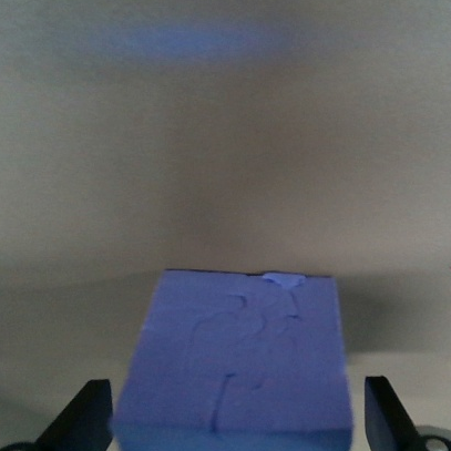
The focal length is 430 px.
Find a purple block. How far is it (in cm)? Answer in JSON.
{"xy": [234, 402], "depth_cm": 11.1}
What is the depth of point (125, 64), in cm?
11.5
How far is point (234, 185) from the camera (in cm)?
13.5
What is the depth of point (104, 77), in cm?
11.7
